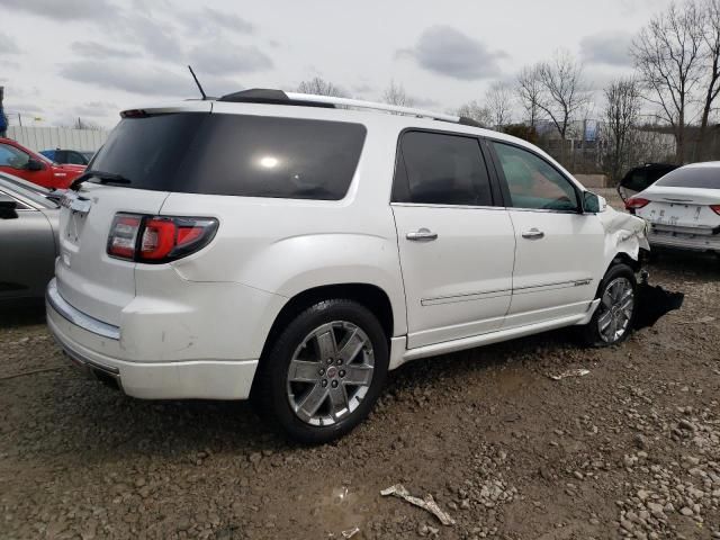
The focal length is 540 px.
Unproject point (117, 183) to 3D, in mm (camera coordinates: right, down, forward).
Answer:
(-1214, -431, 2682)

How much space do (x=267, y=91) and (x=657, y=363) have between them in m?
3.64

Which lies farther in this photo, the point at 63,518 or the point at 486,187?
the point at 486,187

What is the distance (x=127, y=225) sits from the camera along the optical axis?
2.42 meters

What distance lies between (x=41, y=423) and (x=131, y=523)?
1171 millimetres

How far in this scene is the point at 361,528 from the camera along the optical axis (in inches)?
91.6

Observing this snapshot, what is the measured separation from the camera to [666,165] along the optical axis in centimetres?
889

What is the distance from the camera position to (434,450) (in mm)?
2936

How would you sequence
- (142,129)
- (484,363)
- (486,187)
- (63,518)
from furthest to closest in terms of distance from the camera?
(484,363) → (486,187) → (142,129) → (63,518)

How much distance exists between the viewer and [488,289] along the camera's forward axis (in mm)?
3432

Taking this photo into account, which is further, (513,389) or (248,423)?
(513,389)

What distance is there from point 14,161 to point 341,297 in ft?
27.2

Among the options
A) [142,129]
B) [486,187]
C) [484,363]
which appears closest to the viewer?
[142,129]

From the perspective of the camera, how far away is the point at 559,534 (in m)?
2.32

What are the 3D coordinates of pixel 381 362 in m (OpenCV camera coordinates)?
(0.12, 0.52, 3.00)

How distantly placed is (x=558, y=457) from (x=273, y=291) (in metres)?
1.79

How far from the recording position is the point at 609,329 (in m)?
4.59

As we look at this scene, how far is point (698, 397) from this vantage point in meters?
3.70

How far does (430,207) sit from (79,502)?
2306mm

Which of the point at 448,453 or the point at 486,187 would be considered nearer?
the point at 448,453

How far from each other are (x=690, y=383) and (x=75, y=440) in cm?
411

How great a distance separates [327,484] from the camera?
261 cm

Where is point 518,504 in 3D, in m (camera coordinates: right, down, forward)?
(0.74, 1.10, 2.51)
